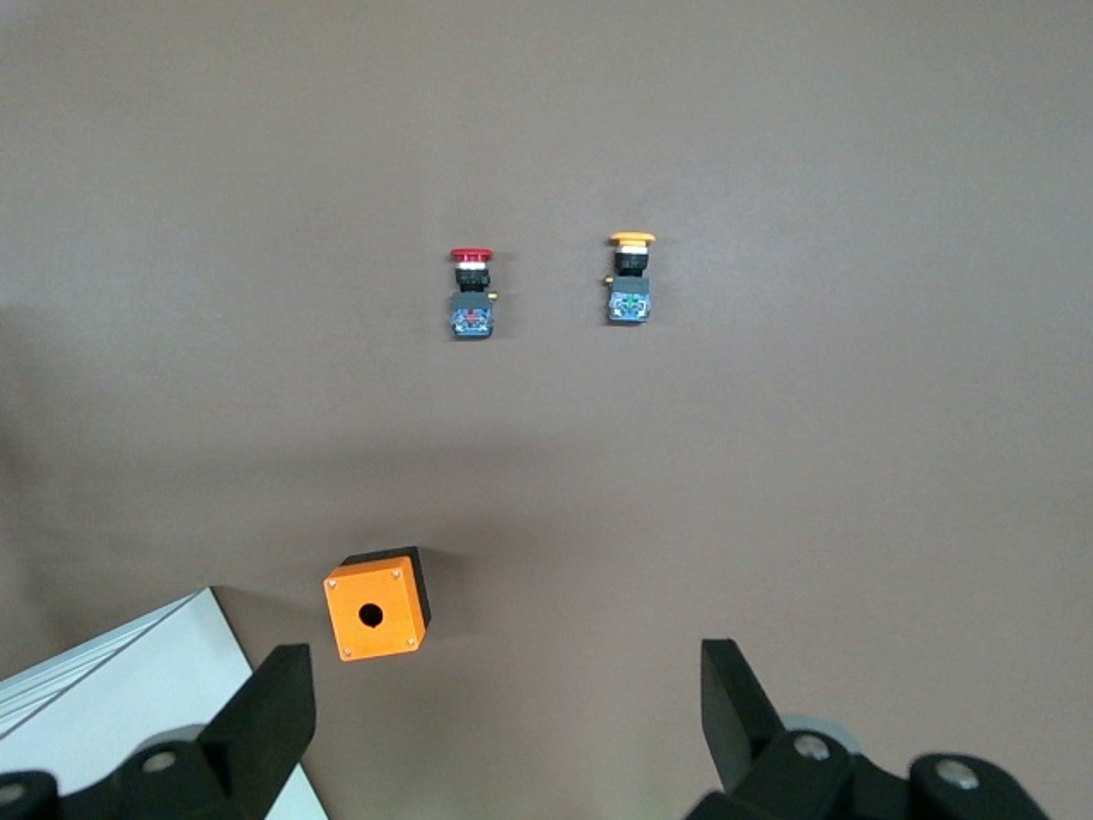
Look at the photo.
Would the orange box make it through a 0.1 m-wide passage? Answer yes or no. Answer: Yes
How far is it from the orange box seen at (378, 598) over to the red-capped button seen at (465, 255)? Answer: 0.313 m
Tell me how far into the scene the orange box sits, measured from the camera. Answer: 0.585 m
